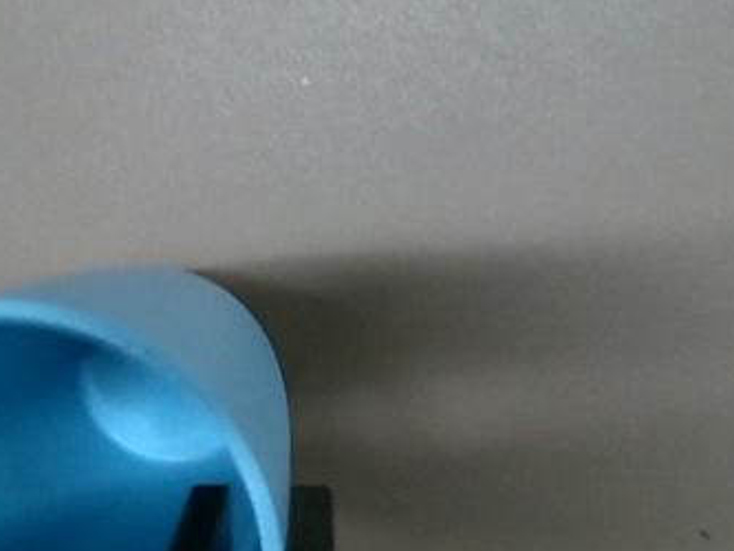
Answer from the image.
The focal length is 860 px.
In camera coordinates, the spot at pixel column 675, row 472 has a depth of 22.1 cm.
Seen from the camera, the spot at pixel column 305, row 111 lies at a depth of 20.7 cm.
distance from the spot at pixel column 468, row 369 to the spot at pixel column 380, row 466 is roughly 3.4 cm
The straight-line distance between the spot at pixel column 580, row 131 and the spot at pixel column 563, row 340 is 5.2 cm.
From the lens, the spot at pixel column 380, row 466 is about 22.4 cm away.
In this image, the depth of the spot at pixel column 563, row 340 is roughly 21.6 cm.
